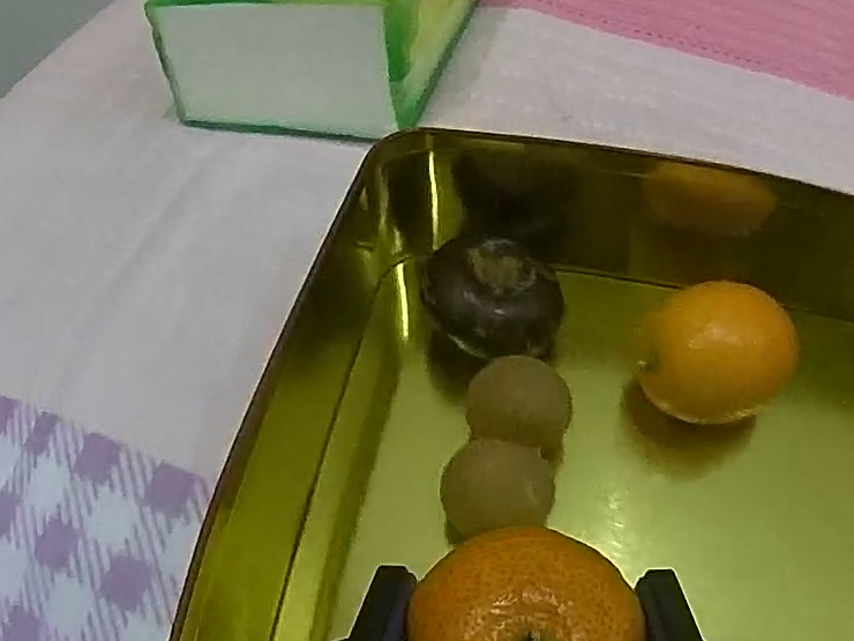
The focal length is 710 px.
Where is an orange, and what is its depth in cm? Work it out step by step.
Location: (720, 348)
Opposite edges: (710, 426), (728, 280)
Size in the image = sqrt((728 - 710)**2 + (426 - 280)**2) = 147 px
Physical size ~ 3.5 cm
Depth = focal length * physical size / size in the image = 710 * 3.5 / 147 = 16.9 cm
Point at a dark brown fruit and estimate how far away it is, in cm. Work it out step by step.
Location: (493, 295)
Opposite edges: (420, 299), (563, 299)
Size in the image = 563 - 420 = 143 px
Physical size ~ 3.6 cm
Depth = focal length * physical size / size in the image = 710 * 3.6 / 143 = 17.9 cm
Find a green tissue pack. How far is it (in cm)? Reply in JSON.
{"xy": [322, 2], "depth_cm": 19.4}
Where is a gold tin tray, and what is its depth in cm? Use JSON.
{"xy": [818, 568], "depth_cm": 16.2}
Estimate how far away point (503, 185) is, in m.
0.18
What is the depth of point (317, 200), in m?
0.22
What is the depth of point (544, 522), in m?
0.15
